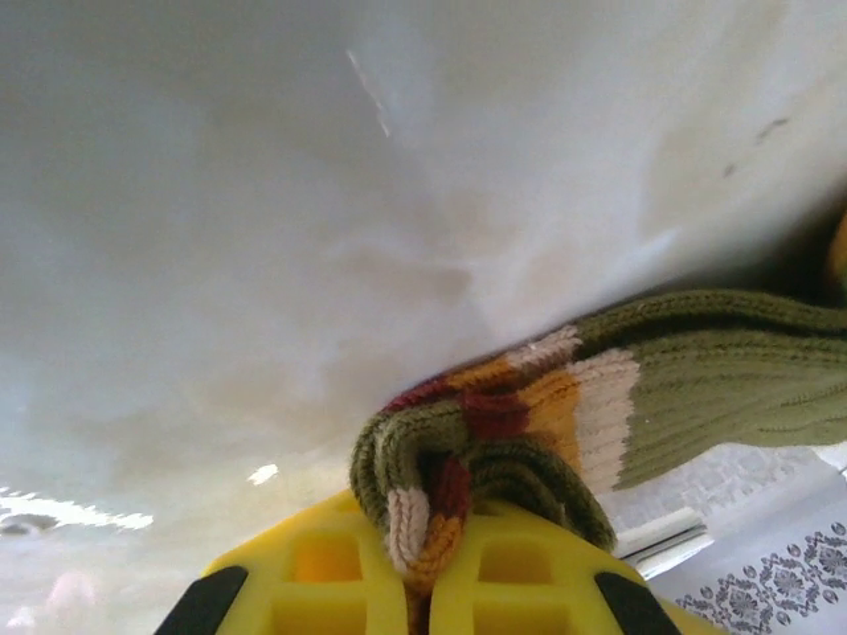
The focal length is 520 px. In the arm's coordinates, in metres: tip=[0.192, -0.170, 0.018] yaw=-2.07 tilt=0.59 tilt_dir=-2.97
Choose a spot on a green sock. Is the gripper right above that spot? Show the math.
Green sock: pixel (702, 397)
Going straight down, the gripper lands at: (402, 470)
Gap right in the picture ~ 0.051 m
Gap up in the picture ~ 0.014 m
Picture right, in the arm's axes = (cos(yaw), sin(yaw)) = (cos(-2.07), sin(-2.07)) = (-0.479, -0.878)
Picture up, in the arm's axes = (-sin(yaw), cos(yaw)) = (0.878, -0.479)
Move = gap right * picture right + gap up * picture up = 0.051 * (-0.479, -0.878) + 0.014 * (0.878, -0.479) = (-0.012, -0.051) m
Goal = tip + move = (0.192, -0.170) + (-0.012, -0.051) = (0.180, -0.221) m
Distance to move = sqrt((-0.012)**2 + (-0.051)**2) = 0.052 m
Lined up (within 0.02 m)? 0.052 >= 0.02, so no
